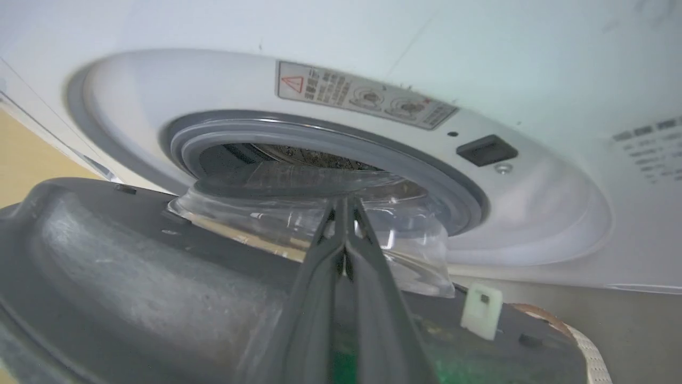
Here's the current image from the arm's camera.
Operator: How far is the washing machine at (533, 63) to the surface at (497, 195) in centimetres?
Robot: 14.1 centimeters
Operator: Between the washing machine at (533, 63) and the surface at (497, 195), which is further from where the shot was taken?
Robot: the surface at (497, 195)
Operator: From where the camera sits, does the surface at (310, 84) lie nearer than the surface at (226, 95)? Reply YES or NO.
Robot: YES
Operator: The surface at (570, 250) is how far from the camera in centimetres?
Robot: 23.6 centimeters
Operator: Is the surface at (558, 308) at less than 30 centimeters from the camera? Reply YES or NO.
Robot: NO
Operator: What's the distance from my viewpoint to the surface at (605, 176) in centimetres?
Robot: 11.5 centimeters
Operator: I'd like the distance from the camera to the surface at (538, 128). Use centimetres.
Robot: 9.7 centimeters
